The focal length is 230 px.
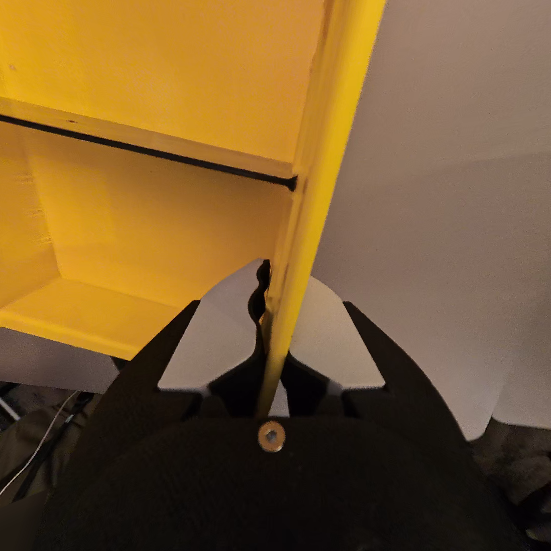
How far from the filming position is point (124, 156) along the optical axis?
5.95 inches

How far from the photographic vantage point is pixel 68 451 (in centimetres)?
41.1

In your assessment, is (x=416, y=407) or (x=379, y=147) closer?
(x=416, y=407)

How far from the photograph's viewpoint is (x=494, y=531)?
0.041 m

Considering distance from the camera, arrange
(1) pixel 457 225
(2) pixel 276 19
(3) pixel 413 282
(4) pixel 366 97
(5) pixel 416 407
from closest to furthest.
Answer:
(5) pixel 416 407, (2) pixel 276 19, (4) pixel 366 97, (1) pixel 457 225, (3) pixel 413 282

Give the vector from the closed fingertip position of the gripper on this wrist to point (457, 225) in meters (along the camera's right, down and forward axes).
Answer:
(0.131, -0.029, 0.020)

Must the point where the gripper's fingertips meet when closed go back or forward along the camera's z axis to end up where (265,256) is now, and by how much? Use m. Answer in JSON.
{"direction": "forward", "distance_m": 0.021}

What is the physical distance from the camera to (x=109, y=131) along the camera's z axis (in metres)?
0.118

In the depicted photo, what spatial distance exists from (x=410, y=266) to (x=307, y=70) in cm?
15.0

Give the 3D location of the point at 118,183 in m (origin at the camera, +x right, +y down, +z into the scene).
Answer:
(-0.108, -0.064, 0.159)

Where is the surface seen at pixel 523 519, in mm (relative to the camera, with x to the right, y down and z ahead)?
(1280, 1256, 1191)

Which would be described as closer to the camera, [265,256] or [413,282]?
[265,256]

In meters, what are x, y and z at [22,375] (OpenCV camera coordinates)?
(-0.463, 0.182, 0.423)

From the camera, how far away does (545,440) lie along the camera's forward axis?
44.68 inches

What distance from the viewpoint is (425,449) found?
5.1cm

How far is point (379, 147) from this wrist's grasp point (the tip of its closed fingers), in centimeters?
10.5

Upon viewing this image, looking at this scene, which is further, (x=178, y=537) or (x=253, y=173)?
(x=253, y=173)

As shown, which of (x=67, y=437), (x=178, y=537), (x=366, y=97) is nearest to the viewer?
(x=178, y=537)

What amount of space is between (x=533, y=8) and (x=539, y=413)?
0.360 metres

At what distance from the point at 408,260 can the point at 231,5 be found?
0.620ft

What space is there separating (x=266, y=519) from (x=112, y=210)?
19.6 centimetres

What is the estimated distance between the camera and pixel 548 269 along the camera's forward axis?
0.165 meters

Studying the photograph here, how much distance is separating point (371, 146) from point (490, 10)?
2.99 inches

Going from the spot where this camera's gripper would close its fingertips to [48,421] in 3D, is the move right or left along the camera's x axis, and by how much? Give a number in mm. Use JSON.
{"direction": "left", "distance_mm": 429}

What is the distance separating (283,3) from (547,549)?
2186 millimetres

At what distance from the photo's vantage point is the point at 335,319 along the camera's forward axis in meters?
0.087

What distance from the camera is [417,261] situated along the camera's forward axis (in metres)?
0.182
